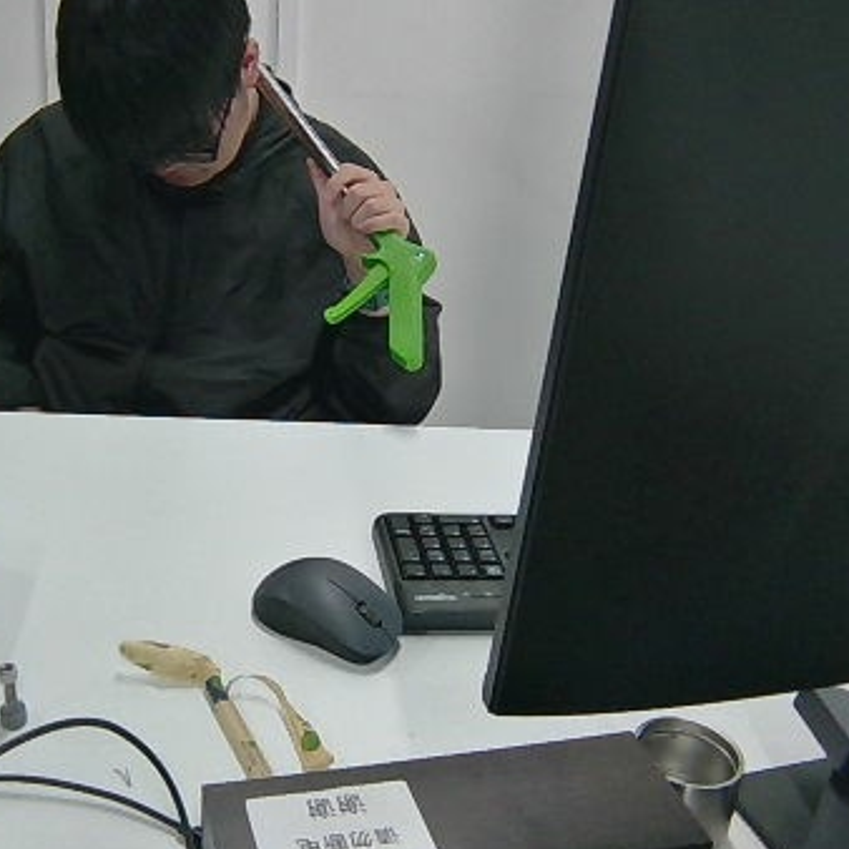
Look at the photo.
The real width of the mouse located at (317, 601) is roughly 5.8 centimetres.
